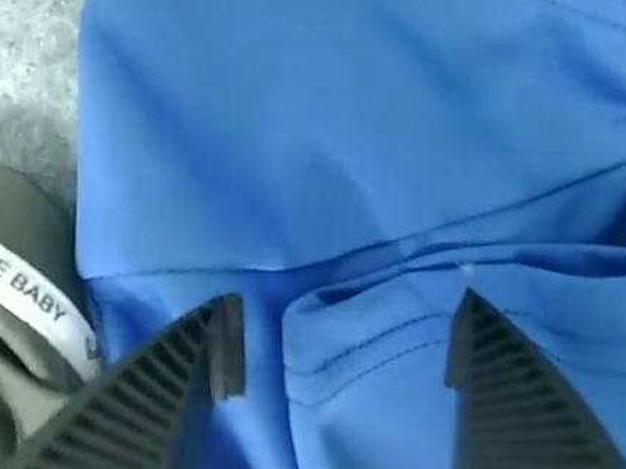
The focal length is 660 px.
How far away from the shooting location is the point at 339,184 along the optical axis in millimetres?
152

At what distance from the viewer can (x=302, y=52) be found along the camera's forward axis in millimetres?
146

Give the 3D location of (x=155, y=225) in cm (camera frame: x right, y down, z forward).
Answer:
(-3.6, -0.2, 14.7)

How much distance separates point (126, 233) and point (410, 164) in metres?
0.066

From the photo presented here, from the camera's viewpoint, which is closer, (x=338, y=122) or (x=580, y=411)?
(x=580, y=411)

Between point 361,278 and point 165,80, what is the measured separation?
6.5cm

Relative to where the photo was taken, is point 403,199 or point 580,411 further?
point 403,199

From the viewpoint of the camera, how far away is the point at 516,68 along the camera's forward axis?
14.7cm

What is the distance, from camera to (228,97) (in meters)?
0.148

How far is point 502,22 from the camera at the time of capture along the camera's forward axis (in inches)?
5.66

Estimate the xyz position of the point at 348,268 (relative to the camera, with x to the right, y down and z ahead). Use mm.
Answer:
(8, 8, 156)

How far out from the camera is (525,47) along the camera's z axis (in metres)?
0.145

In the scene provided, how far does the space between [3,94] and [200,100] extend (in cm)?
4.8

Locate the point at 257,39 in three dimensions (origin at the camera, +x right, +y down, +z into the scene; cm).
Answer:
(-1.2, -4.4, 14.5)

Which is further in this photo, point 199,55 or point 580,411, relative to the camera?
point 199,55

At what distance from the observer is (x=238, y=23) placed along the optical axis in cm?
14.4

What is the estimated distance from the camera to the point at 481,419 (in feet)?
0.316

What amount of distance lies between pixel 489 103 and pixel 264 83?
51 mm

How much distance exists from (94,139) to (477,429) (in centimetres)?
9.9

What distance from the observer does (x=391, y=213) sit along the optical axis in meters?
0.153

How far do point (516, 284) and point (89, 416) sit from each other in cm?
9.9
